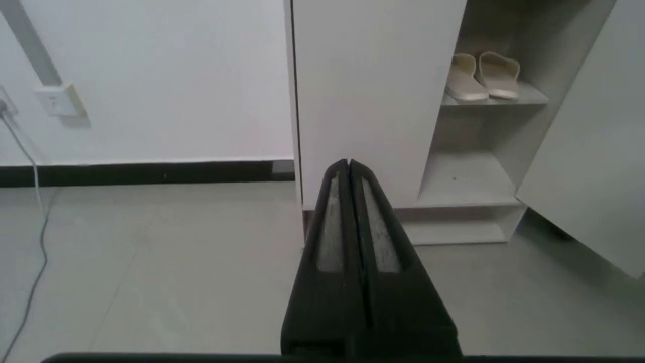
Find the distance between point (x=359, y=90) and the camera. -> approx. 49.2 cm
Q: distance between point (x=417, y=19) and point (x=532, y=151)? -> approx. 38.6 cm
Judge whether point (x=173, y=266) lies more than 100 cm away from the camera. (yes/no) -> no
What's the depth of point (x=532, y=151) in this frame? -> approx. 64.2 cm
